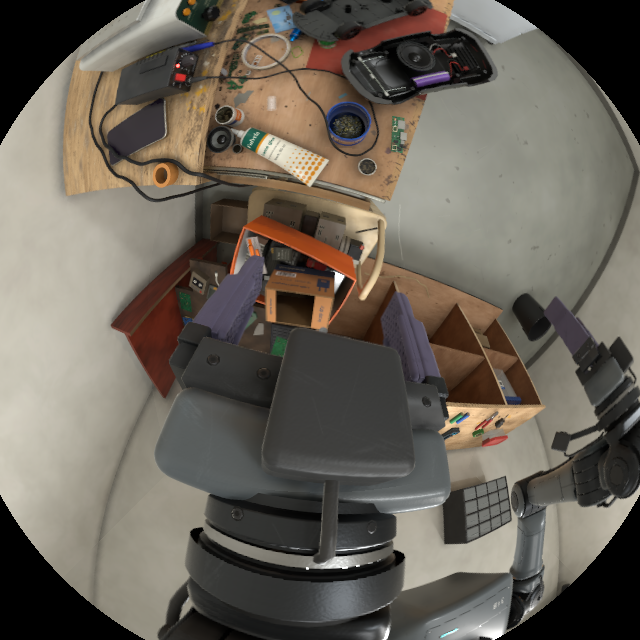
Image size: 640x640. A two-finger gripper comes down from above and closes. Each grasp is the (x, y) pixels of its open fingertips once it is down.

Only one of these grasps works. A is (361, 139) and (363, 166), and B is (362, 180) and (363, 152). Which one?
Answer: B

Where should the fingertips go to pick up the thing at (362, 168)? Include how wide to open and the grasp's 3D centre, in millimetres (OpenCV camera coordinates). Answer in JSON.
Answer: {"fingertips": [[364, 180], [369, 153]], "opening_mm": 47, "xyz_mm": [72, -237, 277]}

